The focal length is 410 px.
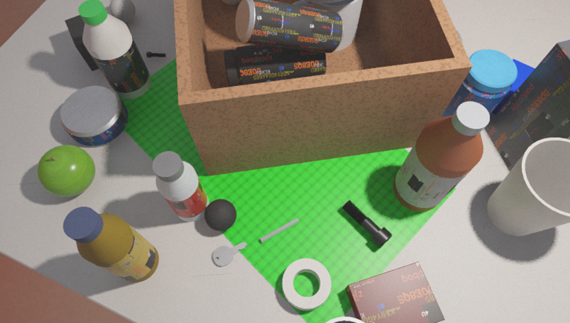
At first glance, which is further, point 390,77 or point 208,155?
point 208,155

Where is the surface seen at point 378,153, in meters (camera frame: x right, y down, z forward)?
(0.130, -0.011, 0.563)

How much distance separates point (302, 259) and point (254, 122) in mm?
171

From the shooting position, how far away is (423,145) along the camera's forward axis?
42.4 cm

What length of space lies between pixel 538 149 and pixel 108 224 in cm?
46.3

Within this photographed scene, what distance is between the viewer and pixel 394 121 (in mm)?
493

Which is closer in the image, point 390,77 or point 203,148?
point 390,77

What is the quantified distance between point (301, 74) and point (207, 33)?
19.0 centimetres

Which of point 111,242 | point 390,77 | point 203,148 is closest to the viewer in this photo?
point 111,242

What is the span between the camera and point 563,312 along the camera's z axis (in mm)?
472

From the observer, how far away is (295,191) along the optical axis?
21.22 inches

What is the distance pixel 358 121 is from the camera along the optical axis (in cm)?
48.0

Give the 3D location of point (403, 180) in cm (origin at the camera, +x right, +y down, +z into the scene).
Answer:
(14.5, 2.4, 49.6)

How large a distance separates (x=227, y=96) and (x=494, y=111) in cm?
40.7

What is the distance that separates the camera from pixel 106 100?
0.56 metres

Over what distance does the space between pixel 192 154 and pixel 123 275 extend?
0.609 feet

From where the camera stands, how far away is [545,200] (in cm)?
50.7

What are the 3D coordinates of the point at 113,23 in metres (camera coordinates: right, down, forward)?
(-0.216, -0.174, 0.510)

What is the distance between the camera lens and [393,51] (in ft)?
1.93

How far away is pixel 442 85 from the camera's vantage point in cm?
43.9

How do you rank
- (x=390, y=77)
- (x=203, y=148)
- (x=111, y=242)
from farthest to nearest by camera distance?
(x=203, y=148) → (x=390, y=77) → (x=111, y=242)

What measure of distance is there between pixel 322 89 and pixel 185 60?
0.474 ft

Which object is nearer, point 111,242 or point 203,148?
point 111,242
